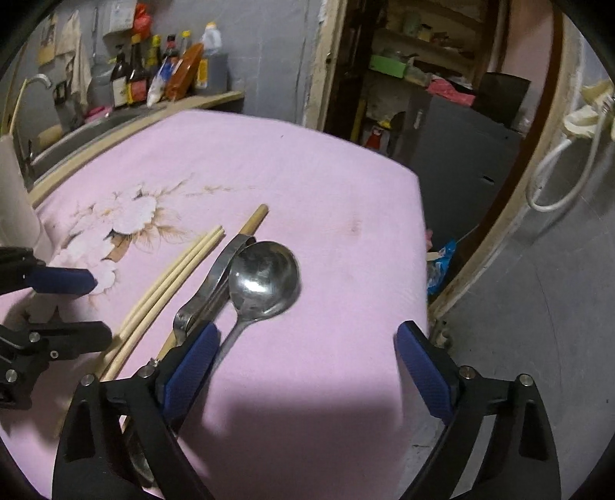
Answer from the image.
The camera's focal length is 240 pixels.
<question>Which is the more distant of the spot at [412, 218] and the spot at [316, 290]?
A: the spot at [412, 218] B: the spot at [316, 290]</question>
<answer>A</answer>
<question>I'd like the distance from the camera to the spot at [361, 76].
A: 23.6 centimeters B: 113.5 centimeters C: 249.0 centimeters D: 51.7 centimeters</question>
<answer>B</answer>
<question>Find the depth of the spot at [473, 279].
A: 7.7 centimeters B: 76.2 centimeters C: 16.5 centimeters D: 35.5 centimeters</question>
<answer>B</answer>
<question>So how far away from us is the spot at [164, 317] in this picture?
A: 11.9 centimeters B: 52.2 centimeters C: 24.9 centimeters</question>
<answer>A</answer>
<question>What is the distance between the camera and the spot at [153, 92]?
A: 46.8 centimeters B: 13.3 centimeters C: 24.9 centimeters</question>
<answer>A</answer>
<question>What depth would a depth sensor at the camera report for the spot at [409, 416]?
A: 2.1 centimeters B: 4.4 centimeters C: 9.5 centimeters</question>
<answer>C</answer>
<question>how far between the spot at [164, 317] and the spot at [473, 279]
A: 38.6 centimeters B: 24.1 centimeters C: 99.1 centimeters D: 61.9 centimeters</question>
<answer>C</answer>
